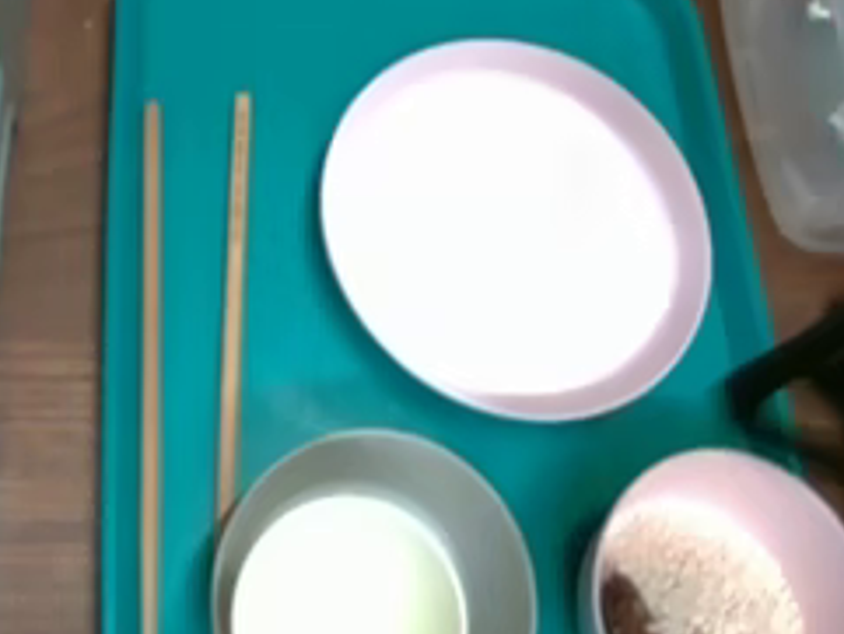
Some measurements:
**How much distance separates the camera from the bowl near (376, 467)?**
17.5 in

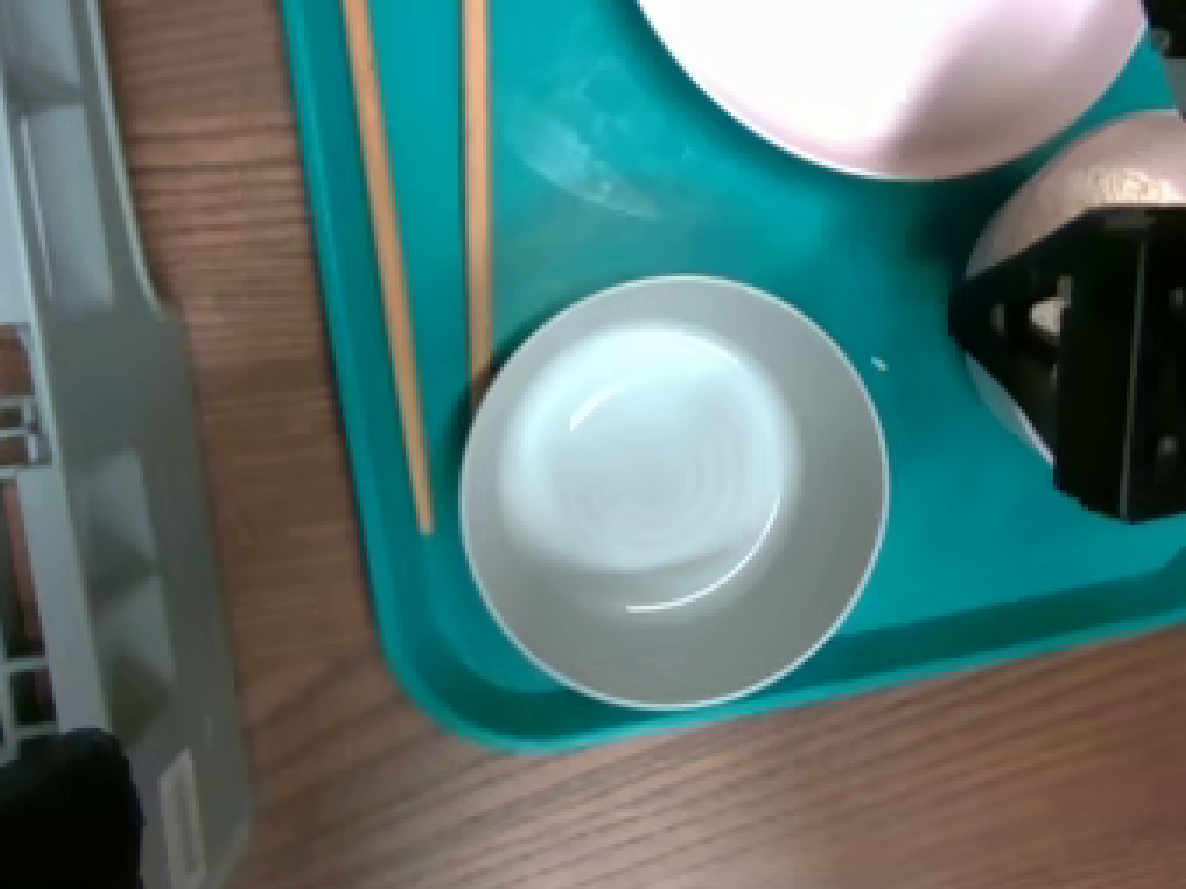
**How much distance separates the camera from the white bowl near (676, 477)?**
14.0 in

